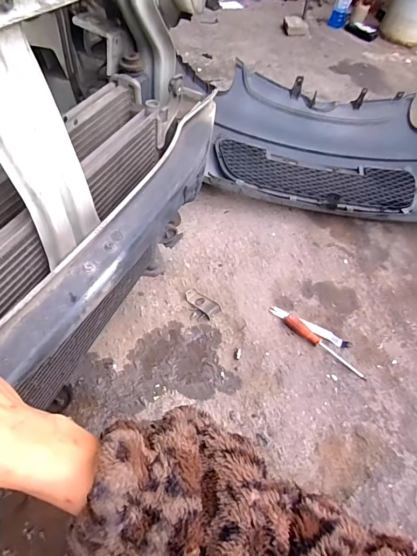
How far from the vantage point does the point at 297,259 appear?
1205 millimetres

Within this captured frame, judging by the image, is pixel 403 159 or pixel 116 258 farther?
pixel 403 159

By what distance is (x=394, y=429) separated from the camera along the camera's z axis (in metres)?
0.881

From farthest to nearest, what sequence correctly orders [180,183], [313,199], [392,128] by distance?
[392,128] → [313,199] → [180,183]

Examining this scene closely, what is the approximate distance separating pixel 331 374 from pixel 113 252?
734mm

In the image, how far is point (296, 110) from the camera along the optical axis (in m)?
1.509

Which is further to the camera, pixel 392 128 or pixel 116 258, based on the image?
pixel 392 128

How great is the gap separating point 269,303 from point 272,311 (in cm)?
3.2

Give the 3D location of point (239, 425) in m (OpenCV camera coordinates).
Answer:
(0.072, 0.345, 0.858)

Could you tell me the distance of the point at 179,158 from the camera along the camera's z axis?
0.553 meters

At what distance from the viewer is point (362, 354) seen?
3.312 ft

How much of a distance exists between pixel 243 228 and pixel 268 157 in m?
0.368

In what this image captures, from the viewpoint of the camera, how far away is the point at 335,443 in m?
0.857

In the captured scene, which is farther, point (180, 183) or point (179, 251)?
point (179, 251)

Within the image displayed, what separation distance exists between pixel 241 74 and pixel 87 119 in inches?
47.67

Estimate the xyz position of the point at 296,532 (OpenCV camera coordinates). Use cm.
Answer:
(6.2, 17.9, 26.0)

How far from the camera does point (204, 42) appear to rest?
86.69 inches

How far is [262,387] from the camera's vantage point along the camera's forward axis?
0.924 meters

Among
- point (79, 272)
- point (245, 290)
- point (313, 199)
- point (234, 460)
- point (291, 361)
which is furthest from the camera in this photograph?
point (313, 199)

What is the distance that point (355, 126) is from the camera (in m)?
1.498

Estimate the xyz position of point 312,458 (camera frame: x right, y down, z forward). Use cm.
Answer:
(23.4, 40.7, 82.9)

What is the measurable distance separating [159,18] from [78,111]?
16.2cm

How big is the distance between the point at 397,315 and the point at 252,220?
0.555 m
